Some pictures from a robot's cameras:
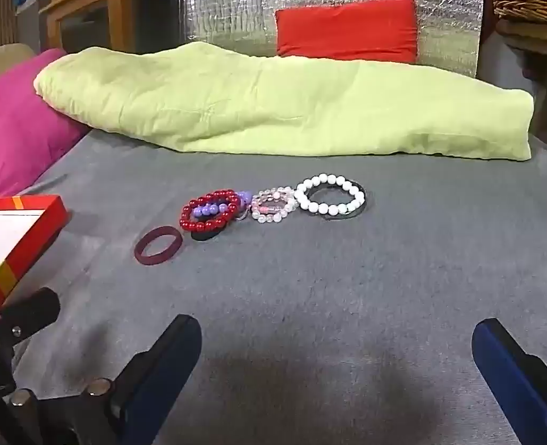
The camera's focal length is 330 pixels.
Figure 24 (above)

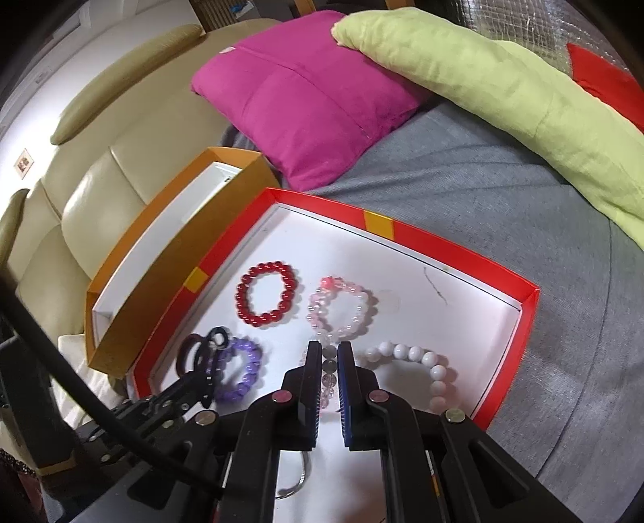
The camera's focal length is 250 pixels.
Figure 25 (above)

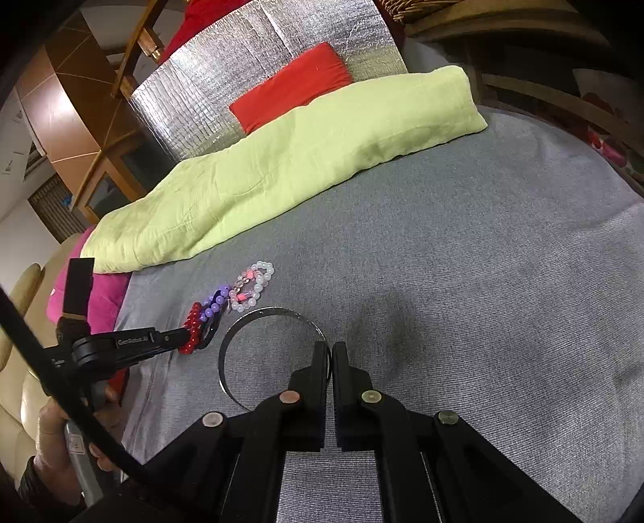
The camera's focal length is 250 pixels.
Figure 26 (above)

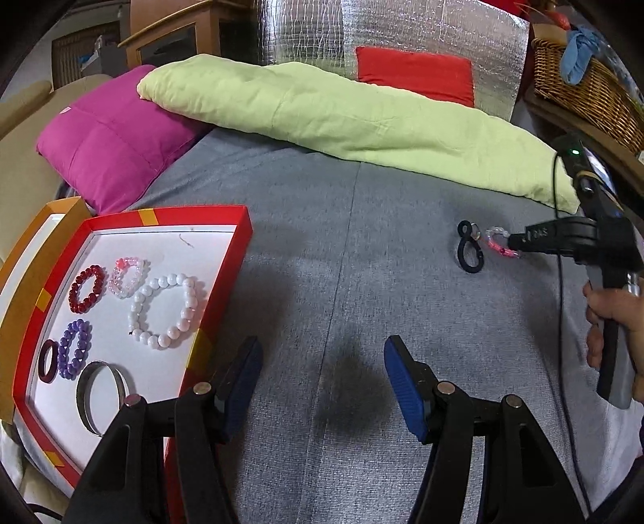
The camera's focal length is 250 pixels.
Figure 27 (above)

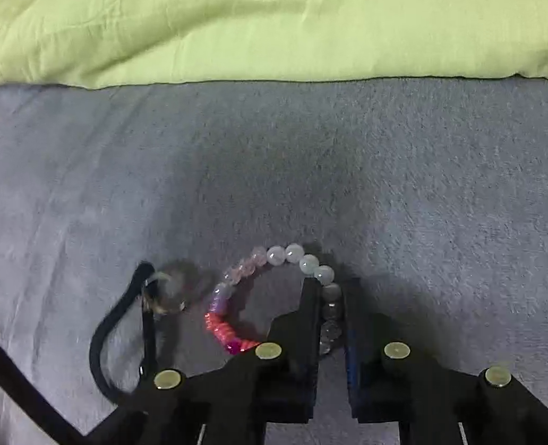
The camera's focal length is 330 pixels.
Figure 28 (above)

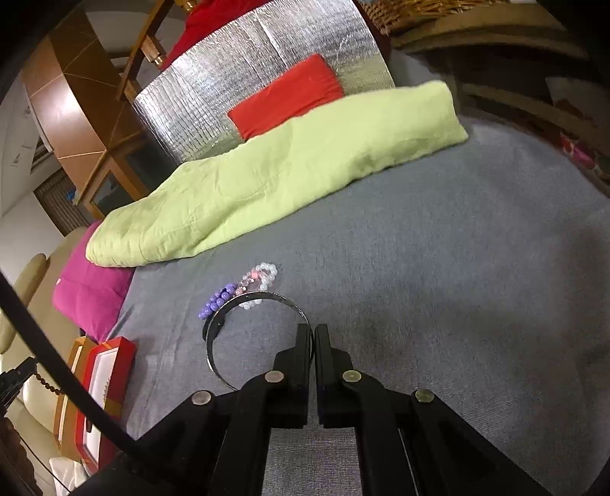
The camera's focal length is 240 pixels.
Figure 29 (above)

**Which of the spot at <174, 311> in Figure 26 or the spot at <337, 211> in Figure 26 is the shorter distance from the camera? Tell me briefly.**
the spot at <337, 211> in Figure 26

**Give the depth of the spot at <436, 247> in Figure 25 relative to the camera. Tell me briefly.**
Depth: 151 millimetres.

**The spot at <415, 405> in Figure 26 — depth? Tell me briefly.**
Estimated at 115 millimetres.

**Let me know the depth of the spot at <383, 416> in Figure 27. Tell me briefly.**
Depth: 126 millimetres.

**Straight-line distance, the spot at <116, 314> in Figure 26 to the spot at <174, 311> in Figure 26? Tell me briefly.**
About 329 millimetres apart.

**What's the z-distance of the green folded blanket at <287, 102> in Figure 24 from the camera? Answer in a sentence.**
The camera is 437 millimetres from the green folded blanket at <287, 102> in Figure 24.

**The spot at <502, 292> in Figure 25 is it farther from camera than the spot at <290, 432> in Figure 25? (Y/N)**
Y.

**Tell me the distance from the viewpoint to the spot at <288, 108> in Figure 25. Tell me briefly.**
Maybe 246 millimetres.

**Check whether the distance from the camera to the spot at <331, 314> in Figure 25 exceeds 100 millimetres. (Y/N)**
Y.

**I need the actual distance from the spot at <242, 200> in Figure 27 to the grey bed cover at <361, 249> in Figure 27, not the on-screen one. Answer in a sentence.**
It comes to 146 millimetres.

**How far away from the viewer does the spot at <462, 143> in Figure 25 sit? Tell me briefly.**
240 millimetres or so.

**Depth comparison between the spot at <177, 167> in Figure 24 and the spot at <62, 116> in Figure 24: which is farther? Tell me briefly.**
Farther: the spot at <62, 116> in Figure 24

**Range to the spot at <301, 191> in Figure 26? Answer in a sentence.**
The depth is 310 millimetres.

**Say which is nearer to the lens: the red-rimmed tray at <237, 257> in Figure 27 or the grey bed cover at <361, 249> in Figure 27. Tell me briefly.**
Closer: the red-rimmed tray

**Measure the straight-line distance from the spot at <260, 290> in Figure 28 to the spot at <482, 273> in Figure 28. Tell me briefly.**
90 millimetres or so.

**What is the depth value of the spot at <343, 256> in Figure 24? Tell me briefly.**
Roughly 255 millimetres from the viewpoint.

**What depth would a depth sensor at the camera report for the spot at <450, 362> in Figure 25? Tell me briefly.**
129 millimetres or so.

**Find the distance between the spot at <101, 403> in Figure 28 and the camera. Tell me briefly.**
Somewhere near 121 millimetres.

